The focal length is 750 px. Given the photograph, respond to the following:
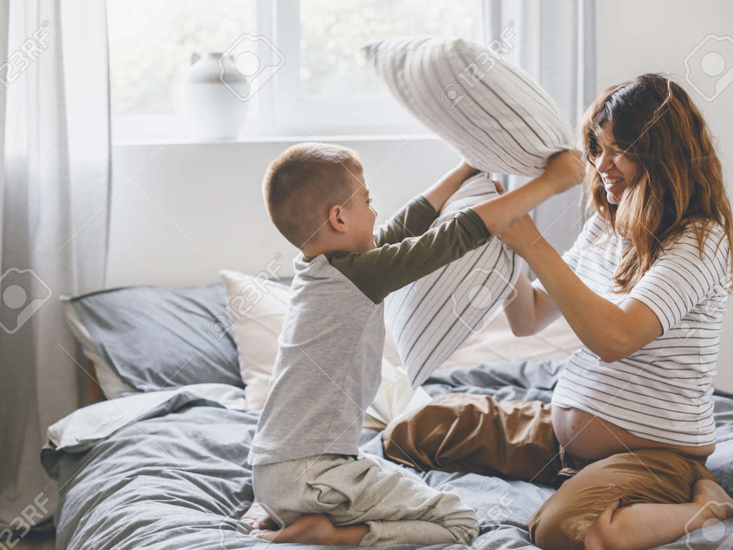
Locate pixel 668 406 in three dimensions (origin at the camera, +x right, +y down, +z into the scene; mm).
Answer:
(520, 227, 1297)

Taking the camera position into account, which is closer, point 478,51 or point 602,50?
point 478,51

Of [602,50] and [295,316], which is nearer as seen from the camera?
[295,316]

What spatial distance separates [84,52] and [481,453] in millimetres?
1579

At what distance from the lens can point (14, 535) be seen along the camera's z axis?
2.13 metres

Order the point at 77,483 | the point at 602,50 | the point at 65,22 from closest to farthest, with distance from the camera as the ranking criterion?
1. the point at 77,483
2. the point at 65,22
3. the point at 602,50

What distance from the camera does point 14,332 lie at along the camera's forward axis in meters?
2.19

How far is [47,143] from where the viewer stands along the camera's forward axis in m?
2.14

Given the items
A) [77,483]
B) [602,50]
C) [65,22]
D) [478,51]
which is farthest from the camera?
[602,50]

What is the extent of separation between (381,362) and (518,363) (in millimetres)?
845

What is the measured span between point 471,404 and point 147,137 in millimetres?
1513

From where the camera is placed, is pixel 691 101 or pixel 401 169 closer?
pixel 691 101

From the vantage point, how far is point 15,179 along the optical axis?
2169mm

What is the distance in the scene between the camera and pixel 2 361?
2.21 meters

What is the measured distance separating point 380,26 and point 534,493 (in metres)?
1.76

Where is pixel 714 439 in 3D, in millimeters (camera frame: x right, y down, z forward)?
(620, 294, 1344)

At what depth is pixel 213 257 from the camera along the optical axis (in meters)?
2.40

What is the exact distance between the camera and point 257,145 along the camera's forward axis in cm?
236

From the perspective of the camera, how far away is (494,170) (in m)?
1.39

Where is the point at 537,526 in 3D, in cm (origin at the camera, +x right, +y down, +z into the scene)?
(28, 41, 123)

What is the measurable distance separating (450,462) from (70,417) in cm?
93

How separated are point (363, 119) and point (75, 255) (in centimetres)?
106

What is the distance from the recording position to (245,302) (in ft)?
6.87
